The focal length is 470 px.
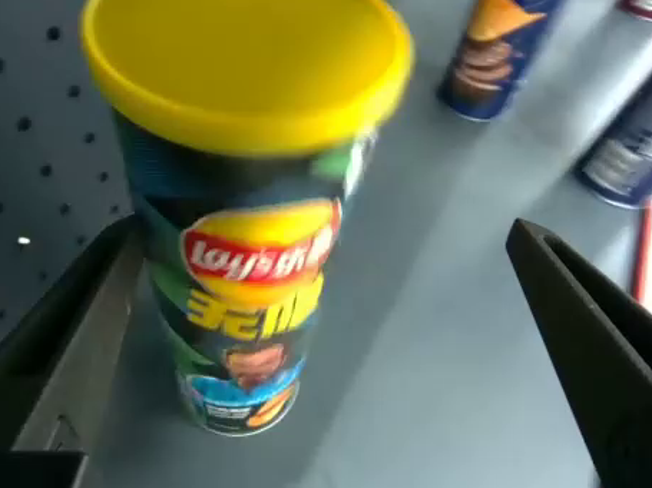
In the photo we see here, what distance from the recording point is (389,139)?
1.374ft

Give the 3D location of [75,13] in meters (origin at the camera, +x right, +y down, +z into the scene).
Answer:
(-0.097, -0.089, 0.180)

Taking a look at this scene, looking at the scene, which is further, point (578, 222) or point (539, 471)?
point (578, 222)

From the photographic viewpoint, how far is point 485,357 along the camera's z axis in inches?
11.69

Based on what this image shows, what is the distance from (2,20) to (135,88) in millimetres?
110

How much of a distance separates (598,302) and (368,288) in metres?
0.22

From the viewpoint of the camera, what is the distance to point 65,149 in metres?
0.20

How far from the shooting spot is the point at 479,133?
43.6 cm

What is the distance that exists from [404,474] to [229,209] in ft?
0.67

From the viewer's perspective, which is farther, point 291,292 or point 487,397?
point 487,397

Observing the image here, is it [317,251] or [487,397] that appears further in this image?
[487,397]

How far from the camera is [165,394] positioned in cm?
25.7

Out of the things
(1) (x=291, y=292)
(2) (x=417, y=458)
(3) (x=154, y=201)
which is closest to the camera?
(3) (x=154, y=201)

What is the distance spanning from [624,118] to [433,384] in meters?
0.24

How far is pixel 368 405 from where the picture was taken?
10.61 inches

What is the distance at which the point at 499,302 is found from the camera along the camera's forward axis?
0.32m

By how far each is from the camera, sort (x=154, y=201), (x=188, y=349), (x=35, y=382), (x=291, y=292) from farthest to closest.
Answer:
(x=188, y=349) → (x=291, y=292) → (x=154, y=201) → (x=35, y=382)

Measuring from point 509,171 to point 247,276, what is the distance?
13.40 inches

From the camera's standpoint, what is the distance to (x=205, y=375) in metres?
0.17

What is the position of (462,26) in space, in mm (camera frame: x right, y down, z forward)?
(152, -243, 549)

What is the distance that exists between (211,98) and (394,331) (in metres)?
0.24

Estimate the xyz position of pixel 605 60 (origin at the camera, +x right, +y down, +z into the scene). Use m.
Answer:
(0.295, -0.194, 0.529)

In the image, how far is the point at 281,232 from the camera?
0.11m
